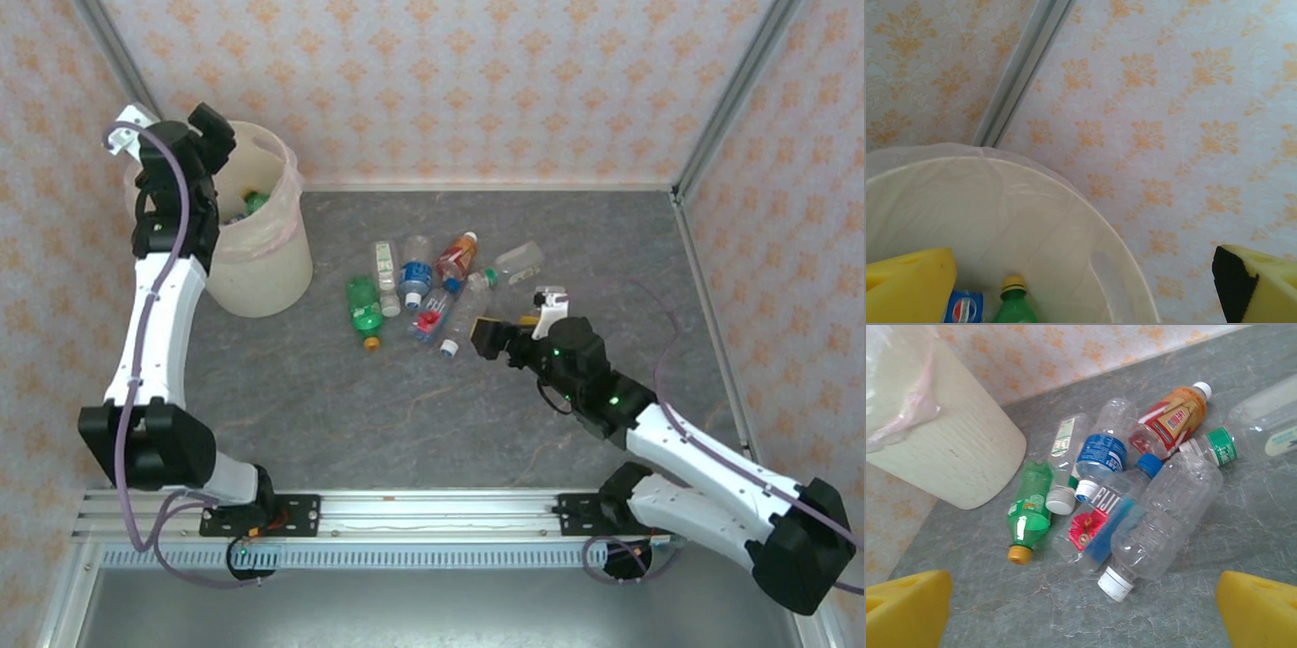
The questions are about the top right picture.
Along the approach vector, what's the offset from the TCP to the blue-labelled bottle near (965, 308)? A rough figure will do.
6 in.

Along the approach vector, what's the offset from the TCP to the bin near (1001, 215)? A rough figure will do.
7 in.

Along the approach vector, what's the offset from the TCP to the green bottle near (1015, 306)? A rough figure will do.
5 in.

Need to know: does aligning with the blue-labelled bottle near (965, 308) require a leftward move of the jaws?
Yep.

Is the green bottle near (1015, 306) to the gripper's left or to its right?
Left.

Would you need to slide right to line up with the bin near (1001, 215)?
Nope.

